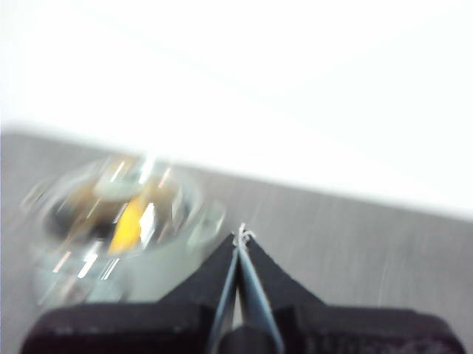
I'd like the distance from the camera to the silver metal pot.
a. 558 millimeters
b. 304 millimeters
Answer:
a
